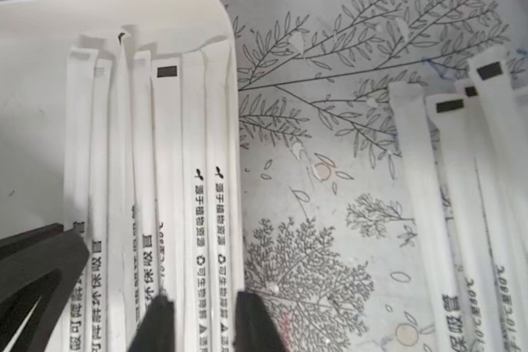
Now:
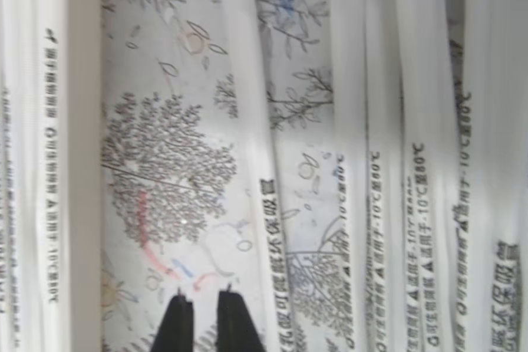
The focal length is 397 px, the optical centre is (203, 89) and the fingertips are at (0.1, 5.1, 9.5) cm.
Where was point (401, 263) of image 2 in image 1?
out of view
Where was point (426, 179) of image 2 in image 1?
out of view
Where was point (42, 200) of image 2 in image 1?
[195, 325]
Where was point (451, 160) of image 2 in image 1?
out of view
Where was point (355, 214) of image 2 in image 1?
[490, 328]
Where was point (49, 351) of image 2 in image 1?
out of view
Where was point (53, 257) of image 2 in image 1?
out of view
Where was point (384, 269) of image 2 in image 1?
out of view
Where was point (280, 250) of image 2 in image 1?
out of view
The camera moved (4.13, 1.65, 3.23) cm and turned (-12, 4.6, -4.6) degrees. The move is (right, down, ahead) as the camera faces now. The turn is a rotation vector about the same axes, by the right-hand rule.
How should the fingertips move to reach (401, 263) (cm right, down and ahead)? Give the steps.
Match in image 1: out of view, so can't triangulate
Depth ≈ 14.7 cm
Right of the camera ≈ 7.3 cm
Down from the camera ≈ 6.0 cm
From the fingertips = (right, down, depth) - fingertips = (7.3, 6.0, 14.7) - (0.1, 5.1, 9.5) = (7.2, 0.9, 5.2) cm
Would the fingertips close on that exact spot? no
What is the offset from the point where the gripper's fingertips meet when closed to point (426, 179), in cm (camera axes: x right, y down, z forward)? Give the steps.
Match in image 1: out of view, so can't triangulate
Depth ≈ 13.5 cm
Right of the camera ≈ 7.6 cm
Down from the camera ≈ 2.9 cm
From the fingertips = (right, down, depth) - fingertips = (7.6, 2.9, 13.5) - (0.1, 5.1, 9.5) = (7.5, -2.2, 4.0) cm
Would the fingertips close on that exact spot? no
